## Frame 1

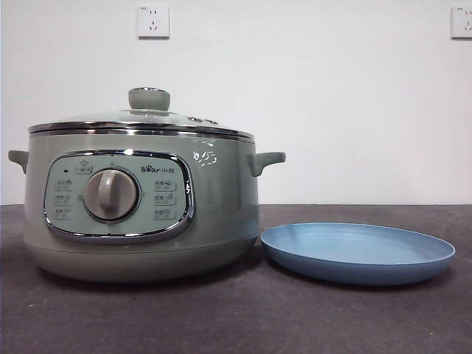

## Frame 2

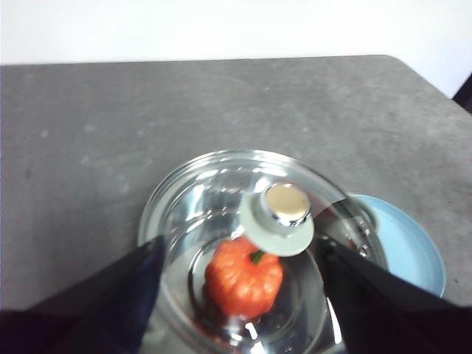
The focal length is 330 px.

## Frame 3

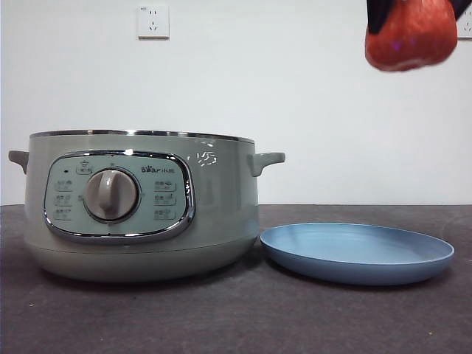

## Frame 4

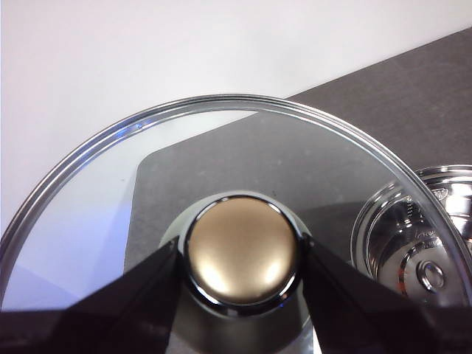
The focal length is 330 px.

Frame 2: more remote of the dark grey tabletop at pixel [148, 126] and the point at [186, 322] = dark grey tabletop at pixel [148, 126]
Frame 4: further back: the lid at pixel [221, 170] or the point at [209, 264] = lid at pixel [221, 170]
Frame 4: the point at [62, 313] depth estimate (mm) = 56
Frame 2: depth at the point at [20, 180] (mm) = 464
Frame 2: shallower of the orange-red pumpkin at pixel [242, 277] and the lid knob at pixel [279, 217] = lid knob
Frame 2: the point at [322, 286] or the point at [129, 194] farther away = point at [129, 194]
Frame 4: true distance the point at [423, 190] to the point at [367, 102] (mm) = 653
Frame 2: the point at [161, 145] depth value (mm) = 573
